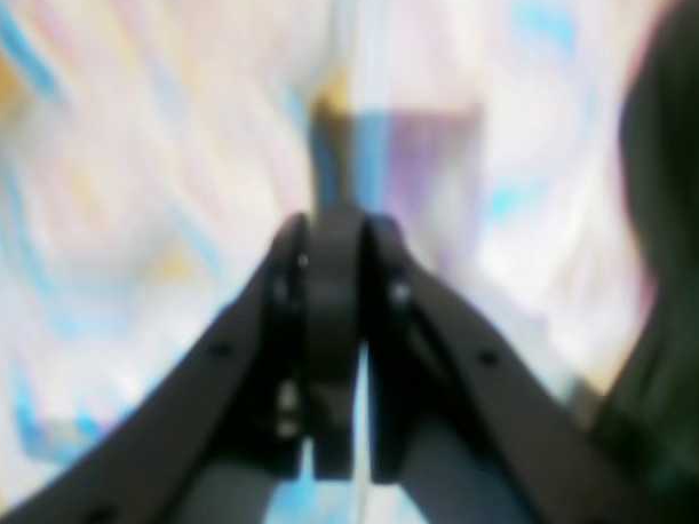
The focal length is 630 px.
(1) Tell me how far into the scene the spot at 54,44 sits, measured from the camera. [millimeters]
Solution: About 135 mm.
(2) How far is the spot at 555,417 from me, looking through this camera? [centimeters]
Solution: Maybe 7.0 cm.
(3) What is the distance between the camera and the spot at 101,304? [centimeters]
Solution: Around 14.7 cm.
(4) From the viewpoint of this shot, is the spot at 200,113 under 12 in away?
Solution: yes
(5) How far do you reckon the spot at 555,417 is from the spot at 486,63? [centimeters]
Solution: Somewhere around 8.4 cm.
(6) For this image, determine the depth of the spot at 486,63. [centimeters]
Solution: Somewhere near 13.0 cm.
